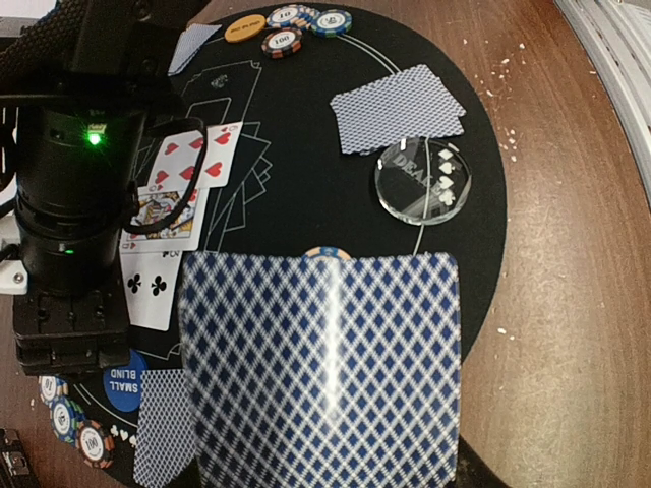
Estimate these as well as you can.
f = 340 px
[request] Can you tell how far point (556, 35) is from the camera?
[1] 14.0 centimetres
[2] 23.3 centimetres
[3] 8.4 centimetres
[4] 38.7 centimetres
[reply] [2] 23.3 centimetres
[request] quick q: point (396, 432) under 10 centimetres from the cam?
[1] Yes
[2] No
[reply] [1] Yes
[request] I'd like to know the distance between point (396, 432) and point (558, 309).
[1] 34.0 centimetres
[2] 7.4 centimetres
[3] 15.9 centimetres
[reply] [3] 15.9 centimetres
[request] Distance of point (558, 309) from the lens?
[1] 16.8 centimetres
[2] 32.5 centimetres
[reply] [1] 16.8 centimetres
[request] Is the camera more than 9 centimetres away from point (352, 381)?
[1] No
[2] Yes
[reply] [1] No
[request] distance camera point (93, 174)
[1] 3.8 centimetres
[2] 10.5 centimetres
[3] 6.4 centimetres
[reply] [2] 10.5 centimetres
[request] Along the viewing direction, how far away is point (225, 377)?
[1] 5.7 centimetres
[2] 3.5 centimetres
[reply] [1] 5.7 centimetres
